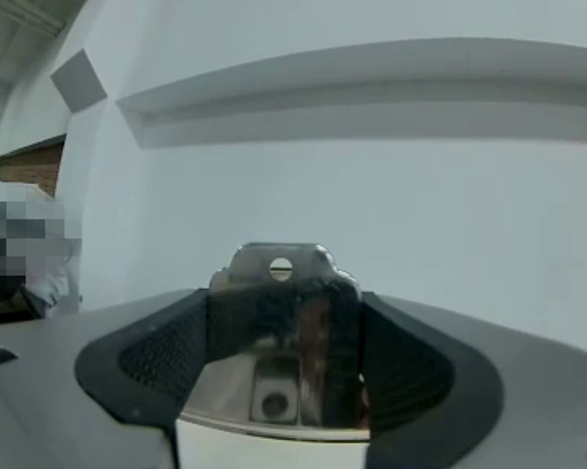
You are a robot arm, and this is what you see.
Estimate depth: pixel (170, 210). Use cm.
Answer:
The camera is 79.1 cm from pixel (170, 210).
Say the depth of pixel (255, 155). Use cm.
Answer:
About 65.3 cm from the camera.
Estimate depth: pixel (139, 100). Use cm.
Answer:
69.7 cm from the camera.
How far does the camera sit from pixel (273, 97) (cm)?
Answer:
It's about 62.3 cm away.
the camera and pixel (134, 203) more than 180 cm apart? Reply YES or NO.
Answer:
NO
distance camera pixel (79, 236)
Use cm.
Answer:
Around 71.3 cm.
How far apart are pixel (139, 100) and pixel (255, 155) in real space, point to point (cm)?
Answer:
~52.0 cm
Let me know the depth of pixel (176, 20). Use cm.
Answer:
57.2 cm.
